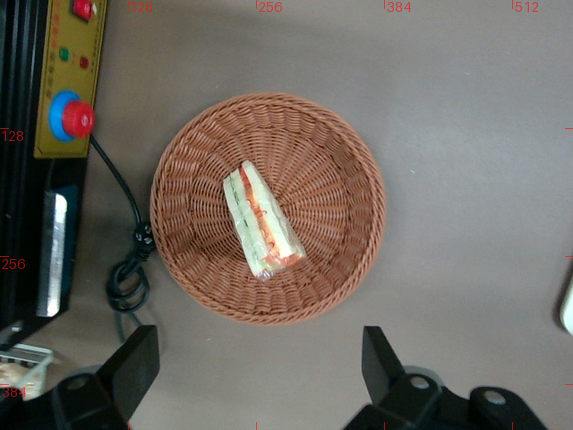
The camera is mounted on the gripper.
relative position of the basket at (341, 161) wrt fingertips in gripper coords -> The fingertips need to go 8.2 cm to the right, 7.8 cm up and 30.3 cm forward.
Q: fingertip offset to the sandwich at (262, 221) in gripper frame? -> It's 1.6 cm to the left, 1.3 cm up and 23.2 cm forward.
